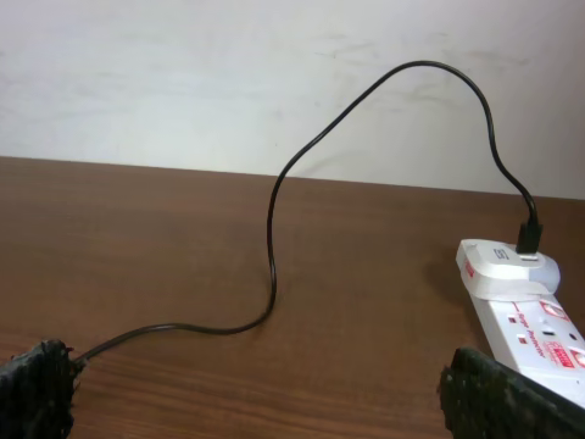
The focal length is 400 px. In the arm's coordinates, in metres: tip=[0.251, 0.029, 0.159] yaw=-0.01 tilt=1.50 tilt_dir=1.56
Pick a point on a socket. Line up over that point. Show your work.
Socket: pixel (540, 329)
Going straight down, the gripper lands: below the image
Error right in the image ≈ 0.216 m
Error up in the image ≈ 0.163 m
Image right, in the arm's axes = (cos(yaw), sin(yaw)) = (cos(-0.01), sin(-0.01)) = (1.000, -0.010)
Image up, in the arm's axes = (-sin(yaw), cos(yaw)) = (0.010, 1.000)
Move = error right × image right + error up × image up = 0.216 × (1.000, -0.010) + 0.163 × (0.010, 1.000) = (0.218, 0.161) m
New position = tip + move = (0.251, 0.029) + (0.218, 0.161) = (0.469, 0.190) m
Distance to move = √(0.218² + 0.161²) = 0.271 m
Already lined up (within 0.02 m)? 0.271 ≥ 0.02, so no
